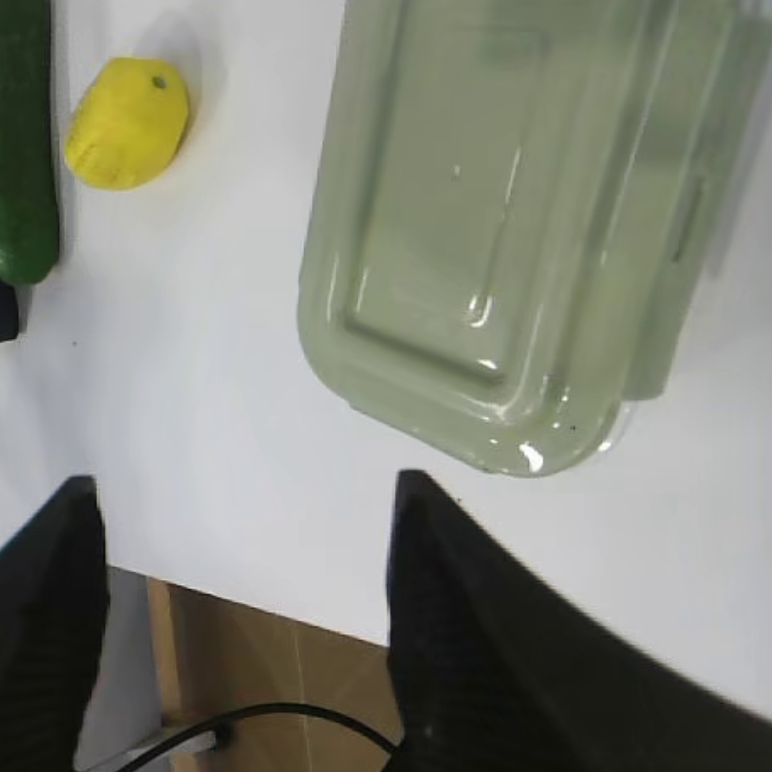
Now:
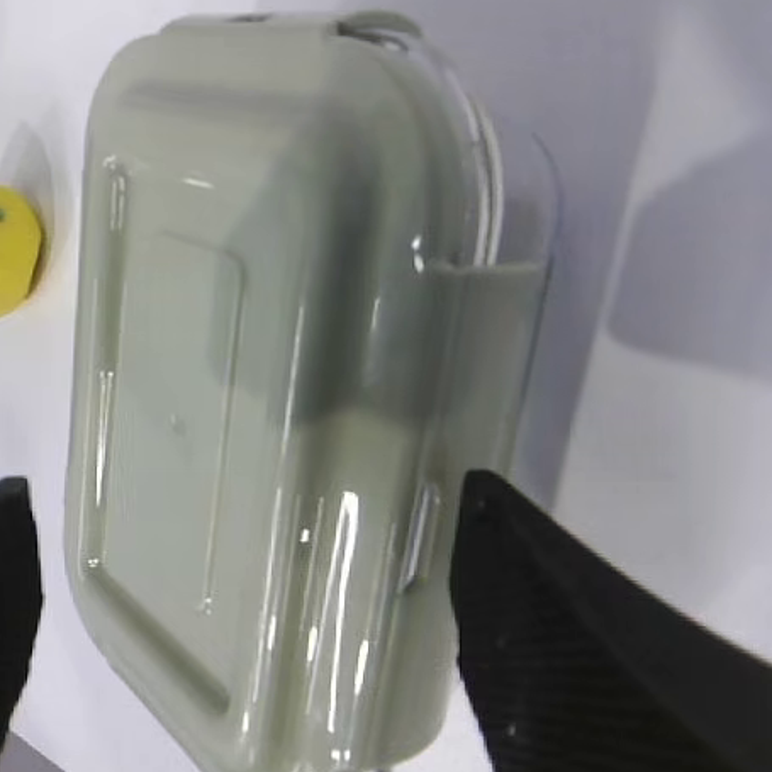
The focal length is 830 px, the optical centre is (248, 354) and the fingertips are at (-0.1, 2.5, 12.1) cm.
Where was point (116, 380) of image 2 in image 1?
[386, 157]
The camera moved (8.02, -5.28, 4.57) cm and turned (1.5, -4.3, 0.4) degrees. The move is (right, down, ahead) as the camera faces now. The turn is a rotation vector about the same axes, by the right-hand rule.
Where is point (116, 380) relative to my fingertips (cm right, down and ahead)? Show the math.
In image 1: (386, 157)
Lens distortion: small
With the camera's turn undone = (386, 157) rotated by (-1.5, 4.3, -0.4) degrees = (449, 176)
Disparity in x = 449 - 116 = 333 px
Pixels from centre = 449 - 248 = 201 px
Depth = (focal length * move right - pixels from centre * move ahead) / disparity = (830 * 8.02 - 201 * 4.57) / 333 = (6656.6 - 918.57) / 333 = 5738.03 / 333 = 17.2 cm
Right of the camera = (x - centre x) * depth / focal length = (116 - 248) * 17.2 / 830 = -2.7 cm
Down from the camera = (y - centre y) * depth / focal length = (380 - 354) * 17.2 / 830 = 0.5 cm
From the fingertips = (right, down, depth) - fingertips = (-2.7, 0.5, 17.2) - (-0.1, 2.5, 12.1) = (-2.6, -2.0, 5.1) cm
Would closing now pinch that exact spot? no
